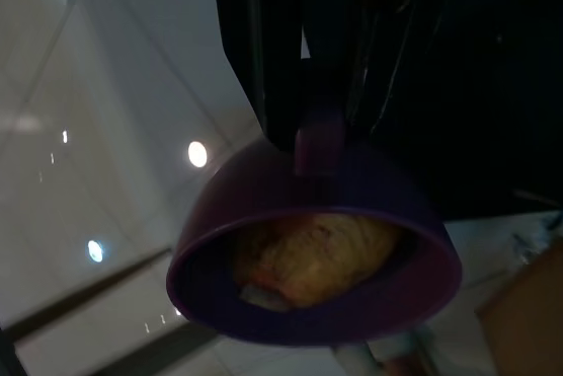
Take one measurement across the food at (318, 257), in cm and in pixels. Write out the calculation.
Actual size ≈ 6.8 cm
Opposite edges: (233, 273), (398, 243)
Size in pixels = √((398 - 233)² + (273 - 243)²) = 168 px
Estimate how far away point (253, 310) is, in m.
0.20
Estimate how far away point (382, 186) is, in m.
0.12
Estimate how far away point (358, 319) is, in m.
0.19
